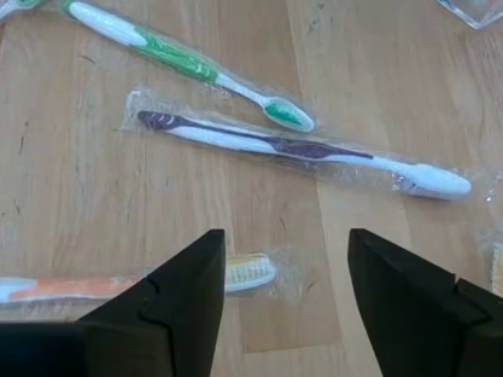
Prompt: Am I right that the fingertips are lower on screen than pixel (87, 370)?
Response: No.

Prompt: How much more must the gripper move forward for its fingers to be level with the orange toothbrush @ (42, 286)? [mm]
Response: Roughly 60 millimeters.

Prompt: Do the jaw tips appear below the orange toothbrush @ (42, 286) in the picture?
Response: No.

